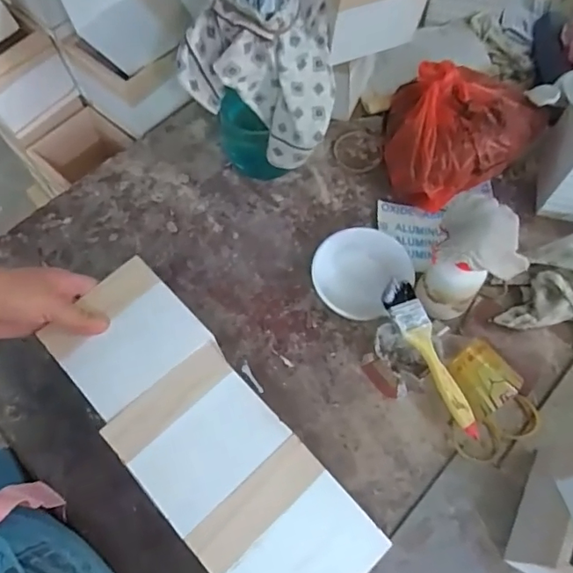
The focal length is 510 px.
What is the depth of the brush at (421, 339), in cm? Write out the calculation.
Opposite edges: (392, 279), (475, 439)
True size across the view ~ 17.9 cm
Size in pixels = sqrt((475 - 392)**2 + (439 - 279)**2) = 180 px
Depth = focal length * true size / size in pixels = 510 * 17.9 / 180 = 50.7 cm
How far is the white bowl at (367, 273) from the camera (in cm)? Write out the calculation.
Opposite edges: (311, 274), (415, 274)
True size across the view ~ 12.5 cm
Size in pixels = 415 - 311 = 104 px
Depth = focal length * true size / size in pixels = 510 * 12.5 / 104 = 61.3 cm
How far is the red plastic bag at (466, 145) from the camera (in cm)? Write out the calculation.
Opposite edges: (499, 79), (396, 197)
True size across the view ~ 20.2 cm
Size in pixels = sqrt((499 - 396)**2 + (197 - 79)**2) = 157 px
Depth = focal length * true size / size in pixels = 510 * 20.2 / 157 = 65.6 cm
